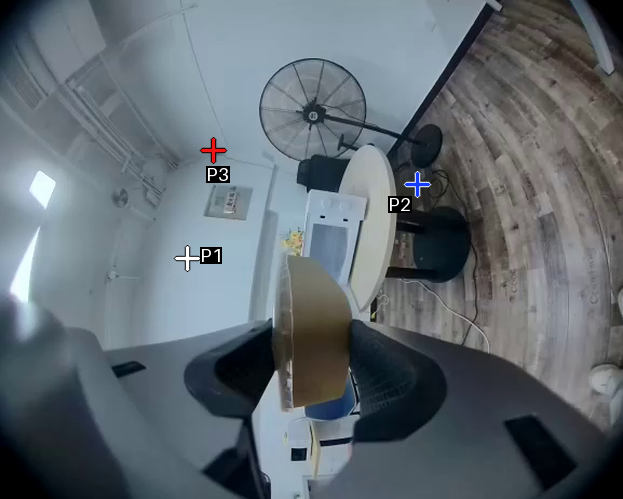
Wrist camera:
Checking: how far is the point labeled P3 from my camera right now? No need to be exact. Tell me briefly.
That's 1.9 metres.

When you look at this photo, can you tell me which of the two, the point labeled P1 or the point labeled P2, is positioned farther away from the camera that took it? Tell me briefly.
The point labeled P1 sits farther back.

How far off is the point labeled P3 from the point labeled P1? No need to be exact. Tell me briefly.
Somewhere around 1.5 metres.

